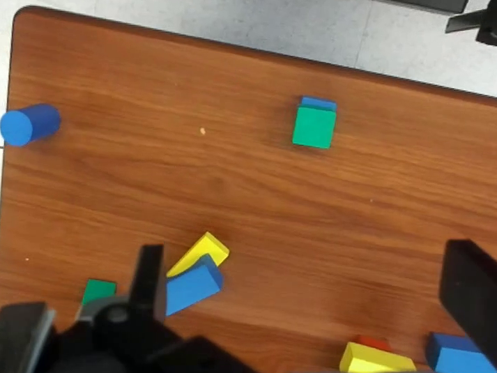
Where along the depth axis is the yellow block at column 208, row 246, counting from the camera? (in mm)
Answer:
Looks like 489 mm.
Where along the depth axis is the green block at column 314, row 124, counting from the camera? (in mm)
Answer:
Looks like 399 mm.
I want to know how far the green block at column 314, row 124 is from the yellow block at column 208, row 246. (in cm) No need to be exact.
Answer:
I'd say 16 cm.
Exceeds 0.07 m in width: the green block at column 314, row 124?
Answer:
no
